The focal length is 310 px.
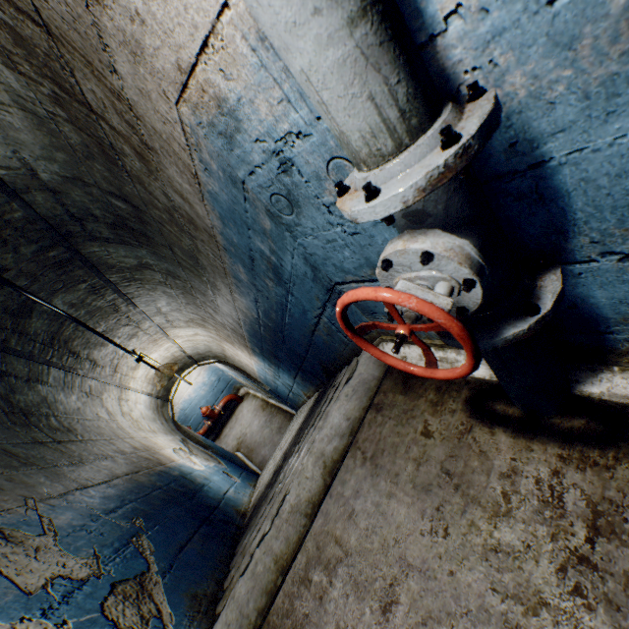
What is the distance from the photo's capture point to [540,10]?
0.51m

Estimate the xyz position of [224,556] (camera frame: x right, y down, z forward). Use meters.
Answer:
(-0.70, 1.88, 2.44)

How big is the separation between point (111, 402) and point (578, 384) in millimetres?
4474

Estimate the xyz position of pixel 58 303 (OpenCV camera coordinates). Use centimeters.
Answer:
(-217, -10, 266)

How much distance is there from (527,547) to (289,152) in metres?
1.49

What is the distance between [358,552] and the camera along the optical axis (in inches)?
51.8

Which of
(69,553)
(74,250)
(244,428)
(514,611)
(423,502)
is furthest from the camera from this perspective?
(244,428)

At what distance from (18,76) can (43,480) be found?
7.12ft

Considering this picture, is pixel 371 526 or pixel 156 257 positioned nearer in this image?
pixel 371 526

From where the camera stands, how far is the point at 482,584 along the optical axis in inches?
39.8

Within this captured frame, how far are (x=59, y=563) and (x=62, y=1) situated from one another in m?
2.19

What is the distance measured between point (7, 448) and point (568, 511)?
2.95 m

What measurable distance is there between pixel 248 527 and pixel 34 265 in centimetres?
266

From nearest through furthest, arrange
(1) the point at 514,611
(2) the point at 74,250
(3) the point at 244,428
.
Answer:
(1) the point at 514,611 < (2) the point at 74,250 < (3) the point at 244,428

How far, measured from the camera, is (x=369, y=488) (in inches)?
57.6

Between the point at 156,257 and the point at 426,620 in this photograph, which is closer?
the point at 426,620

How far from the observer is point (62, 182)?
1900 millimetres

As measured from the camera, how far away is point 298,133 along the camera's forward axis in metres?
0.96

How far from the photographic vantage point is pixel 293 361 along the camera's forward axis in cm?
359

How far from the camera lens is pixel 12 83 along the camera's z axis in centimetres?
138

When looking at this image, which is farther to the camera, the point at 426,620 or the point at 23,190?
the point at 23,190

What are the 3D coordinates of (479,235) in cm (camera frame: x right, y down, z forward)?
(39, -19, 74)

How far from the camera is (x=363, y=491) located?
1.47 meters
